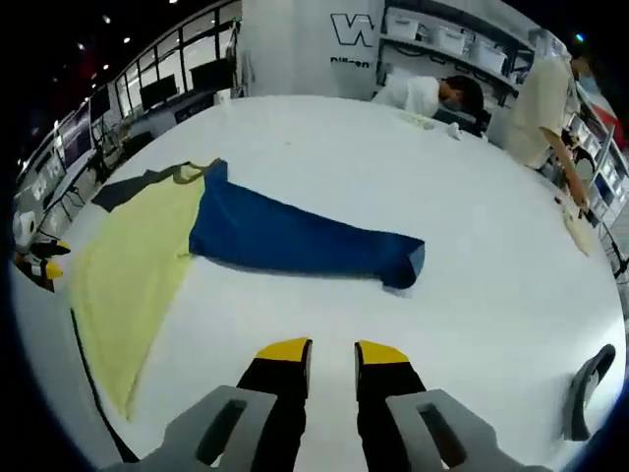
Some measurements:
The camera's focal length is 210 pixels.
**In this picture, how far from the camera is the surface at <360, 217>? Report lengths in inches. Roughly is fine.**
11

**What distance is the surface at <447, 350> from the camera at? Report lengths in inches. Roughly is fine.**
7

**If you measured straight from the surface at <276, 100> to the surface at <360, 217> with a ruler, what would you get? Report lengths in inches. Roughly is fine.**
31

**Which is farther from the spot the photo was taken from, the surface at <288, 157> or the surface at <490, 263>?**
surface at <288, 157>

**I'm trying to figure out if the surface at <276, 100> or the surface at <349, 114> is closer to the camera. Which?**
surface at <349, 114>

